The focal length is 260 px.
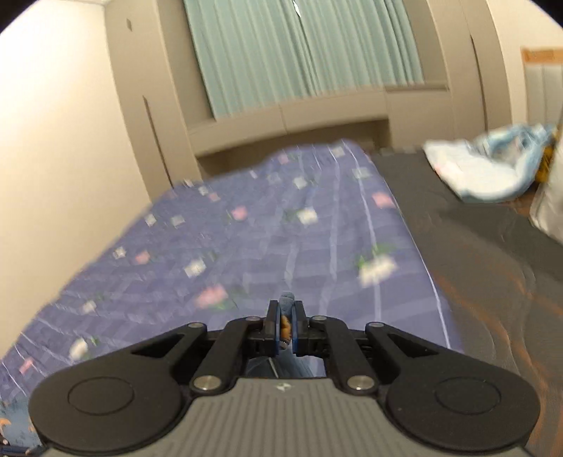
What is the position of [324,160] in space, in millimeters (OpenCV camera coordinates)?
(143, -306, 918)

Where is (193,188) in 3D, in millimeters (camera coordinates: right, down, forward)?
(-451, -267, 1205)

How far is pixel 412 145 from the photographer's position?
146.6 cm

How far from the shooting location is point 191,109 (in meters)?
1.70

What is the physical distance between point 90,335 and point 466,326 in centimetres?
58.3

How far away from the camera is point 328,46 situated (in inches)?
62.30

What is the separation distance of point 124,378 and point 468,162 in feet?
2.98

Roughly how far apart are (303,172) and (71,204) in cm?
145.2

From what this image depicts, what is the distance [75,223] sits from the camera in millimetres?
1240

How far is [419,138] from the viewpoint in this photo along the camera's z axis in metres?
1.43

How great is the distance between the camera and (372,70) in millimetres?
1620

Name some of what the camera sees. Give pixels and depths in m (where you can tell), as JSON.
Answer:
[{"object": "dark grey sheet", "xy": [474, 253], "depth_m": 0.355}, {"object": "pants", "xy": [287, 302]}]

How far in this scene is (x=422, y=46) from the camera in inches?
52.88

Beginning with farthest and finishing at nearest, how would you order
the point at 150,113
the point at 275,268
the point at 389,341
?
1. the point at 150,113
2. the point at 275,268
3. the point at 389,341

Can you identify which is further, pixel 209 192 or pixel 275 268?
pixel 209 192

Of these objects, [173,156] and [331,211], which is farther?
[173,156]

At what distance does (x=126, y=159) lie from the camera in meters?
1.70

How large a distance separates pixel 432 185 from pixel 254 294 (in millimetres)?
591
